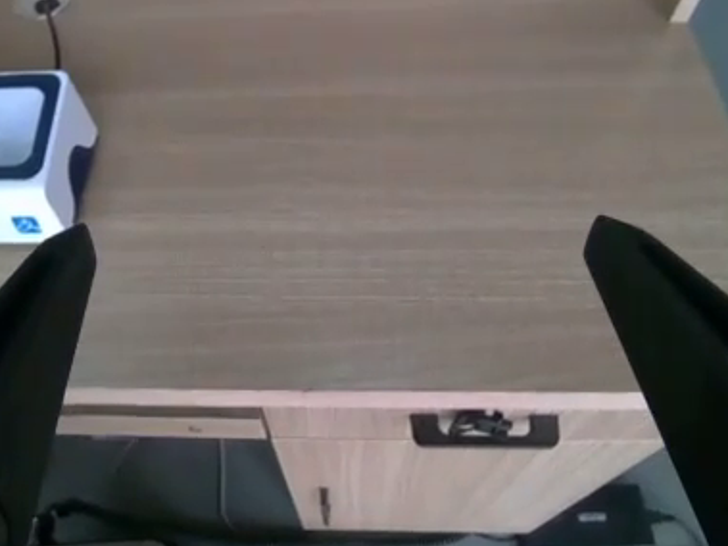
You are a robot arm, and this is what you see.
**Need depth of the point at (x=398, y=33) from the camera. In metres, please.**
roughly 0.564 m

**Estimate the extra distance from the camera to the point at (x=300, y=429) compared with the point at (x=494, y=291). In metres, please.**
roughly 0.066 m

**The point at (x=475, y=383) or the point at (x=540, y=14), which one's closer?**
the point at (x=475, y=383)

